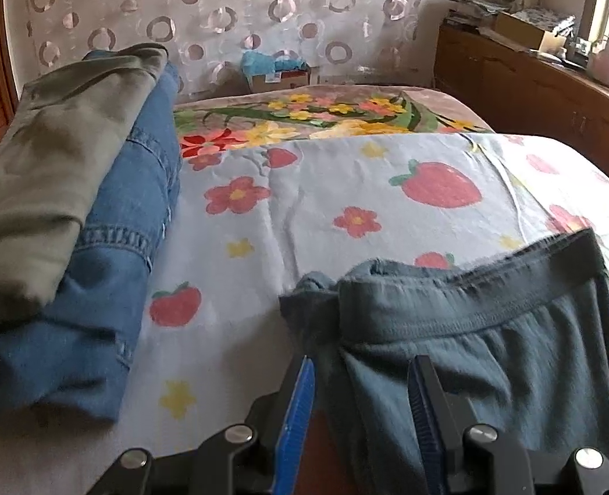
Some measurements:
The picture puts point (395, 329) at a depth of 16 centimeters.
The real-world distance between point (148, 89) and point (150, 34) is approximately 176 centimeters.
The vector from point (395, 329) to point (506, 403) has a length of 7 centimeters.
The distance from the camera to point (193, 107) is 119 centimeters.
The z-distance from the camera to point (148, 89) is 21 centimeters.
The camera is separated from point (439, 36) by 182 centimeters.
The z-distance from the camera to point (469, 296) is 19 centimeters.
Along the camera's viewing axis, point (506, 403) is 14 centimeters out.
